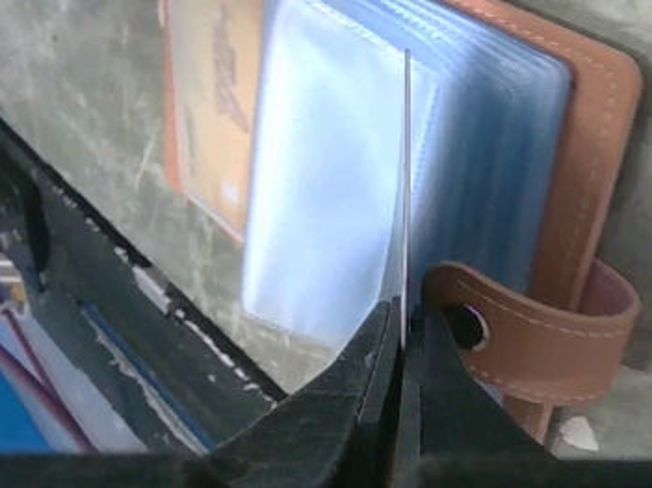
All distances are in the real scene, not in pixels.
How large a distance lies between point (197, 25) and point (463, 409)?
16.1 cm

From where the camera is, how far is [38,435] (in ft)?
2.14

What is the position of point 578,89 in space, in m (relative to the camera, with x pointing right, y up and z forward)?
(0.044, 0.027, 0.136)

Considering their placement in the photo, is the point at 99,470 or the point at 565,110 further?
the point at 565,110

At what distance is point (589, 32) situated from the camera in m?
0.14

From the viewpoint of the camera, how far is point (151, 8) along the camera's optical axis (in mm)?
267

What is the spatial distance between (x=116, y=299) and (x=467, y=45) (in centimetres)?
28.7

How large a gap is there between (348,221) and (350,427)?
9.7cm

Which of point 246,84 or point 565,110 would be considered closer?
point 565,110

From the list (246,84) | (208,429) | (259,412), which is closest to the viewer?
(246,84)

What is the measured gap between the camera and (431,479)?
1.29 inches

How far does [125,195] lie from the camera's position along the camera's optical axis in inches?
13.58

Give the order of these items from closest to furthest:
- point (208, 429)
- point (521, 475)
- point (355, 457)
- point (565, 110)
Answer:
point (521, 475)
point (355, 457)
point (565, 110)
point (208, 429)

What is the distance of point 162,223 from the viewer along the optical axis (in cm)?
32.3

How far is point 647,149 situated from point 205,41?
0.13 m

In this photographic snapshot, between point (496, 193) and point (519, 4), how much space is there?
36 mm

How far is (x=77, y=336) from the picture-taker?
461 millimetres

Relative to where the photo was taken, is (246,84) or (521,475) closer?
(521,475)

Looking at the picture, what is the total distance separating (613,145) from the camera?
5.26 inches

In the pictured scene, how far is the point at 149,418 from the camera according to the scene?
1.323 feet

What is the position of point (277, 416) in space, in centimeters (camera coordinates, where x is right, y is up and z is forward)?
(-0.5, -2.0, 9.4)

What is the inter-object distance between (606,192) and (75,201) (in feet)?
1.02

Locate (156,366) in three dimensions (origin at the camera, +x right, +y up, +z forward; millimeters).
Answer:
(-76, -56, 387)
